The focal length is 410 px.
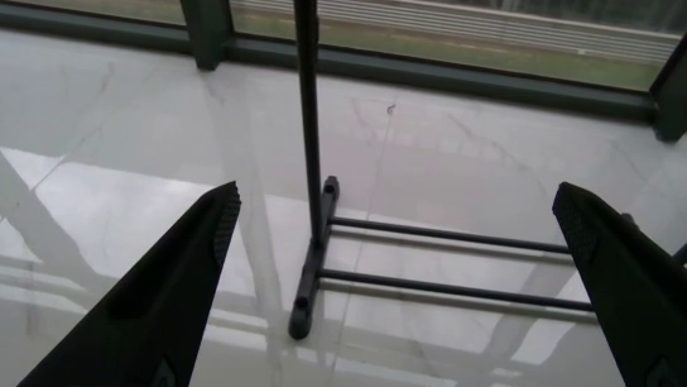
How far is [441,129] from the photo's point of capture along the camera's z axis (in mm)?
1212

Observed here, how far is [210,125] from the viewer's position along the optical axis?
118.0 cm

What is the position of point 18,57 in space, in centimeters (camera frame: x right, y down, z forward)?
(-106.4, -44.5, 138.4)

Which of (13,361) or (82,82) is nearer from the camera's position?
(13,361)

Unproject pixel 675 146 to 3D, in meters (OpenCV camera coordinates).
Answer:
(1.013, -0.145, 1.203)

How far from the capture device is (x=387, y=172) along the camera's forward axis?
1.078 metres

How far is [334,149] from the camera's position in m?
1.133

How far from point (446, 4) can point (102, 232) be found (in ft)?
3.679

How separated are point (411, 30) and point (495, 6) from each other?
26.3 centimetres

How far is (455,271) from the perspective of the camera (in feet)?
2.877

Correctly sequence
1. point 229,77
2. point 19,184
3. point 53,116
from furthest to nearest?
point 229,77, point 53,116, point 19,184

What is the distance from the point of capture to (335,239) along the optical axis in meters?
0.926

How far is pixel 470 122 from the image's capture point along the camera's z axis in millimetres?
1242

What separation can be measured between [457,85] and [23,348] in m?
1.267

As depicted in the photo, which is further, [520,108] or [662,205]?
[520,108]

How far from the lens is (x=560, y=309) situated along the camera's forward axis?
819 mm

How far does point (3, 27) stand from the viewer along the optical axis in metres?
1.503

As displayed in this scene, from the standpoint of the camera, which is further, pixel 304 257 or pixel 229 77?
pixel 229 77

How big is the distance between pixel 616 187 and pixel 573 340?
20.17 inches

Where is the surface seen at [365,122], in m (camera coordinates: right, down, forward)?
(0.066, -0.212, 1.222)

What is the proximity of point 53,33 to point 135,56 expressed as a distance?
1.111 ft

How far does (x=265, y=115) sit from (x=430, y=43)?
1.916 ft

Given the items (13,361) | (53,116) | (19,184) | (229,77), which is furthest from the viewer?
(229,77)
